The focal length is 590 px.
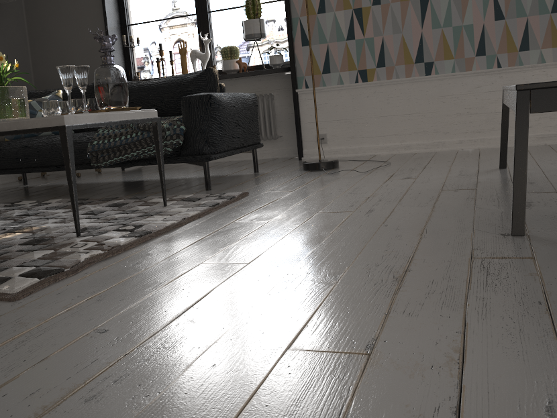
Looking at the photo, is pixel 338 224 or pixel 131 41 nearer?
pixel 338 224

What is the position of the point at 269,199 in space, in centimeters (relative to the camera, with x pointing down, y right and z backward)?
(-5, -5, -301)

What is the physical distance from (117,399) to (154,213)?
1.82m

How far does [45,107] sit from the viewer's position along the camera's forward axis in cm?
272

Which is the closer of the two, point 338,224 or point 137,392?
point 137,392

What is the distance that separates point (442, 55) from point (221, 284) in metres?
3.55

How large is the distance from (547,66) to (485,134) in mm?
648

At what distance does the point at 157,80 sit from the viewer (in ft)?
13.9

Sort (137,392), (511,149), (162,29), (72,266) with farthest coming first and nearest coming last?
1. (162,29)
2. (511,149)
3. (72,266)
4. (137,392)

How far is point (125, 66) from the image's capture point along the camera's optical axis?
5.68 metres

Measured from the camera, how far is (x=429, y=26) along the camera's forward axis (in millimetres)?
4546

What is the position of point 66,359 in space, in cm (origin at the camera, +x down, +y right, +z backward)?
(30, -42, -119)

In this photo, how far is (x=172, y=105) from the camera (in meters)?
4.10

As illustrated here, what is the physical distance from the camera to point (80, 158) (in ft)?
12.3

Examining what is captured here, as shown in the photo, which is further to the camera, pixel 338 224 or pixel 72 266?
pixel 338 224

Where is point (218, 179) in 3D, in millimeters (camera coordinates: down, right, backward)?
(-207, -420, -4134)

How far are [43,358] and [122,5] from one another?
503cm

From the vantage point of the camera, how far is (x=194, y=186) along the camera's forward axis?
386 centimetres

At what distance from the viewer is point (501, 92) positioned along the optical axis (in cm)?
447

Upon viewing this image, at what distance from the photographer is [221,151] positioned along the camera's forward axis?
12.2 ft

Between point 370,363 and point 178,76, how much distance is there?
3.48 m

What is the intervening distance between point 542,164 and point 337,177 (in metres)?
1.16

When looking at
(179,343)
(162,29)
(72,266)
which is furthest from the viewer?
(162,29)
